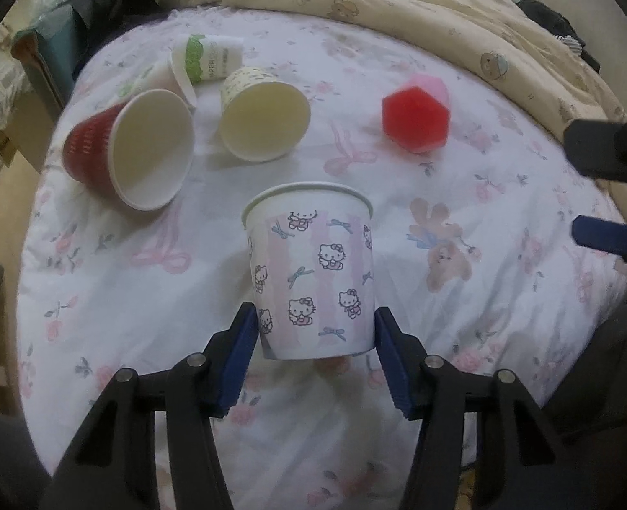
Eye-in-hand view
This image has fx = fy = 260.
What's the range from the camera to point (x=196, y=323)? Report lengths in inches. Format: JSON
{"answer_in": 5.6}
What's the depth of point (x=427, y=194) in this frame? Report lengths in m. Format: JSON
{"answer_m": 0.196}
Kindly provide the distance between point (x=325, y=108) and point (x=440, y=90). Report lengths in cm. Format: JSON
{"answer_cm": 11.7}
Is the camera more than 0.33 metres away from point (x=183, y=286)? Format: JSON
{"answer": false}
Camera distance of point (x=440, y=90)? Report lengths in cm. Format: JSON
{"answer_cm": 18.5}
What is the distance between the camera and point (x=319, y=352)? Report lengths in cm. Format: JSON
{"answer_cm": 9.7}
